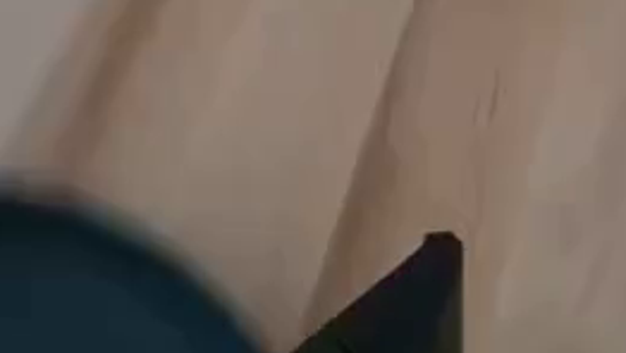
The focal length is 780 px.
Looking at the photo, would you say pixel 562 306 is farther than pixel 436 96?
No

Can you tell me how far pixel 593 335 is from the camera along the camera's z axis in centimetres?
18.6

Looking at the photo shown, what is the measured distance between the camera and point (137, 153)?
21.6cm

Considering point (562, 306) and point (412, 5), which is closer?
point (562, 306)

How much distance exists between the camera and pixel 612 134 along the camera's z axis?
0.661ft

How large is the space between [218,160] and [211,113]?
0.046 feet

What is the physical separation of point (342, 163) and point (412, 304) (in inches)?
5.05

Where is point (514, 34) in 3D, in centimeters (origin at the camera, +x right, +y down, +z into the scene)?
(5.8, -4.1, 21.5)

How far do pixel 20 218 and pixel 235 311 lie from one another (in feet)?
0.190

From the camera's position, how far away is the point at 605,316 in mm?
187

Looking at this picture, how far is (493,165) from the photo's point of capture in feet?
0.667

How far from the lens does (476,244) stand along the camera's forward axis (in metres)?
0.197

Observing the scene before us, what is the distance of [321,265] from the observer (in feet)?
0.658

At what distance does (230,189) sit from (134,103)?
3.6 centimetres

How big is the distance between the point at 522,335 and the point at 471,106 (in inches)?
2.49

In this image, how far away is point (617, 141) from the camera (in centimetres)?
20.1

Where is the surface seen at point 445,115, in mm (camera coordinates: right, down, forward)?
(36, -17, 209)

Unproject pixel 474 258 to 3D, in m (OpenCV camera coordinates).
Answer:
(0.041, 0.021, 0.196)

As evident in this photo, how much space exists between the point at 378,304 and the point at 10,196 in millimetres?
155

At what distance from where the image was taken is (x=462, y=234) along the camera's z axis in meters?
0.198
